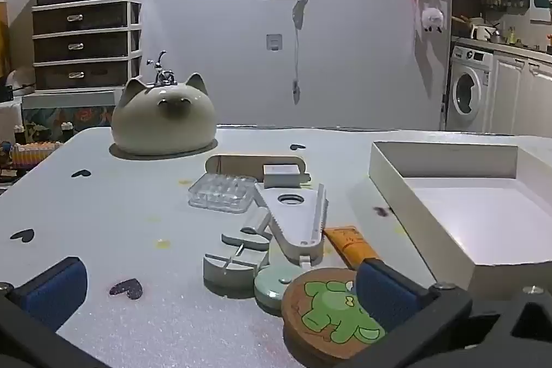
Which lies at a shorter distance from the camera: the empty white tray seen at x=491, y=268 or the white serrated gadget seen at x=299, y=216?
Looks like the empty white tray.
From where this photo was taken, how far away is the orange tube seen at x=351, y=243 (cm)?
It's 37.7cm away.
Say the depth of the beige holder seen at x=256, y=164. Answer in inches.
21.8in, roughly.
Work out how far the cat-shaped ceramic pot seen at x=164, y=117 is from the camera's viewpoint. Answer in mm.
Estimated at 630mm.
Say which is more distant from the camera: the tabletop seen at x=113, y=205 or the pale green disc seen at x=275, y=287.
That's the tabletop.
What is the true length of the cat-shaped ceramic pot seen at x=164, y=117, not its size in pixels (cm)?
close to 17.1cm
